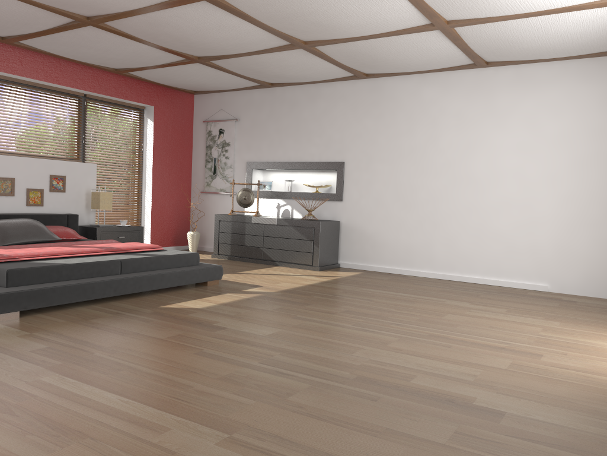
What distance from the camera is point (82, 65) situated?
21.4 feet

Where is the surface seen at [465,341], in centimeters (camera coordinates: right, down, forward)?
(104, 73, 338)

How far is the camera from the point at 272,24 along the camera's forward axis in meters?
4.55

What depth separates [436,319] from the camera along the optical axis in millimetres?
3992

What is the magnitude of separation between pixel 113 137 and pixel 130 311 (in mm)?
4164

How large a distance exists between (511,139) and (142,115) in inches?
197

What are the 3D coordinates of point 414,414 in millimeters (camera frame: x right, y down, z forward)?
(454, 765, 2158)

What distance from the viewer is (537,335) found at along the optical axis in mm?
3621

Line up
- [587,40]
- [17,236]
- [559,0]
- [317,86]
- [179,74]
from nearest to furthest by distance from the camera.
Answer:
[559,0] < [587,40] < [17,236] < [179,74] < [317,86]

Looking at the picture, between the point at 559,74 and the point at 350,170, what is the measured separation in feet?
8.47

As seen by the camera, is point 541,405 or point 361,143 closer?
point 541,405

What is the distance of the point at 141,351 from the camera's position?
286cm

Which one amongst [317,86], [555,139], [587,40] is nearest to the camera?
[587,40]

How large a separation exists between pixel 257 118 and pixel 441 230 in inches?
123

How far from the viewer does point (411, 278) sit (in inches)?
240

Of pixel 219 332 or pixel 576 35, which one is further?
pixel 576 35

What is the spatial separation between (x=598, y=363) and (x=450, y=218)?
3.23 metres

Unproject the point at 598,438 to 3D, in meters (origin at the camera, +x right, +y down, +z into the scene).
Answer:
(1.13, 0.80, 2.01)

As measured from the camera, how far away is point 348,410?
2.17 meters

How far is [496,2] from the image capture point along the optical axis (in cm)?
378

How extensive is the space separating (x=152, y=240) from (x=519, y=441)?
21.3ft

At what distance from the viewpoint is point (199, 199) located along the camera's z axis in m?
8.19

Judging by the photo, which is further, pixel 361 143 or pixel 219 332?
pixel 361 143
